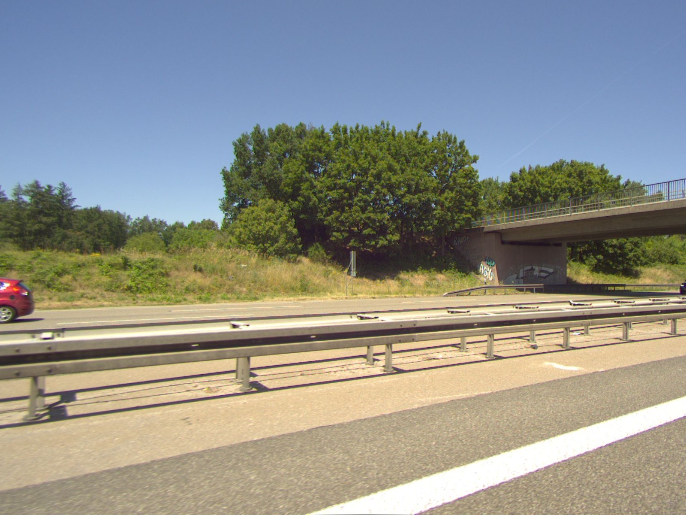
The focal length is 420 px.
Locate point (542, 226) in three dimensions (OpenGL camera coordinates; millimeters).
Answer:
(18529, 2734, -38170)

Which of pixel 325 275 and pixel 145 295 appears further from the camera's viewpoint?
pixel 325 275

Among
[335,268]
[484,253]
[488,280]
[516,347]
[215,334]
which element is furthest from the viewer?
[484,253]

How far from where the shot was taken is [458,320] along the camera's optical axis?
6.11 metres

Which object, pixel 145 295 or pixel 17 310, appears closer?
pixel 17 310

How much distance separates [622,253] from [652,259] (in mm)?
16571

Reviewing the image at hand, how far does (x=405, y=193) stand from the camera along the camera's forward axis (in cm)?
3791

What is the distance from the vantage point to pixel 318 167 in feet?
139

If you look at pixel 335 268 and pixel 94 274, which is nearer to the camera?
pixel 94 274

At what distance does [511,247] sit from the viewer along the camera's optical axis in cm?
4407

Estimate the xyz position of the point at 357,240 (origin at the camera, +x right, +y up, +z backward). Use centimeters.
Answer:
(127, 141, -3663)

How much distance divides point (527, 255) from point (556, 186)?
13.1 meters

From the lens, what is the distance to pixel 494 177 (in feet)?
245

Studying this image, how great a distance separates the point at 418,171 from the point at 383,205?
594 cm

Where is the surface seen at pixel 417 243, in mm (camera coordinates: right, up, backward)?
(8241, 1488, -45969)

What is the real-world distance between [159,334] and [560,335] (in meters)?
7.03

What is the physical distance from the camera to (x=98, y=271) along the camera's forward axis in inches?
961

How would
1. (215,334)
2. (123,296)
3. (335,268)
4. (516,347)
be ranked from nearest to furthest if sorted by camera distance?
1. (215,334)
2. (516,347)
3. (123,296)
4. (335,268)

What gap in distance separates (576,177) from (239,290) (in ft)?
152

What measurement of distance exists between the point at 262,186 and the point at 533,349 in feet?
121

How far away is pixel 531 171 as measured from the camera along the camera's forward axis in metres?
52.3

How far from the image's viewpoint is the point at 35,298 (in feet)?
45.5

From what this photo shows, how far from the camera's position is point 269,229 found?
36.6 metres
